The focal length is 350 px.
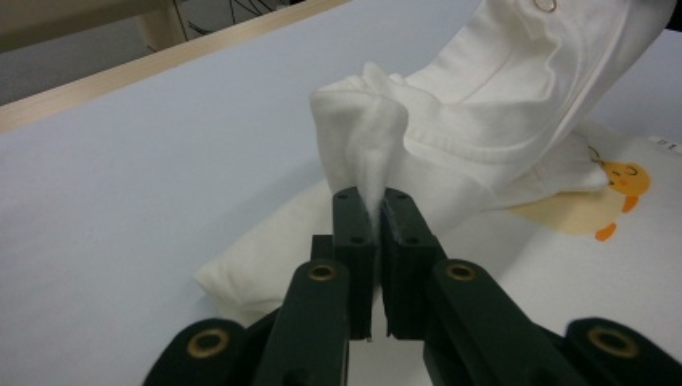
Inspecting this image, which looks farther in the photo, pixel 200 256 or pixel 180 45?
pixel 180 45

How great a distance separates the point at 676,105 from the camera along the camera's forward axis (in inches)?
10.82

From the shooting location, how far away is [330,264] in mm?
73

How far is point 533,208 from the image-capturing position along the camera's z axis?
0.206 m

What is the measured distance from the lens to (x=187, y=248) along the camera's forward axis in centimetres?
19.3

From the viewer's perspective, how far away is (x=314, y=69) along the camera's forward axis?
330 millimetres

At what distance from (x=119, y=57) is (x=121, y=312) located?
217.0 cm

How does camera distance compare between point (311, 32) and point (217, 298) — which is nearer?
point (217, 298)

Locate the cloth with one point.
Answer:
(497,103)

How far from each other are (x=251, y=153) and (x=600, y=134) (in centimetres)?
25.3

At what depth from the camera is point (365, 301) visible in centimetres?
7.8

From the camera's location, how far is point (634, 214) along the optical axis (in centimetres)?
20.1

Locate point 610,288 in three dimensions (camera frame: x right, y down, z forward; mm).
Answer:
(133, 47, 171)

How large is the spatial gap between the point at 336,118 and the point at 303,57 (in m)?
0.260

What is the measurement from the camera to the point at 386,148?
0.113m

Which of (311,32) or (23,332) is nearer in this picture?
(23,332)

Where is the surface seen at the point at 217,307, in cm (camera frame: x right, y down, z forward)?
(-5.9, 5.5, 16.8)

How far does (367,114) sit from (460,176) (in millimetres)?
58
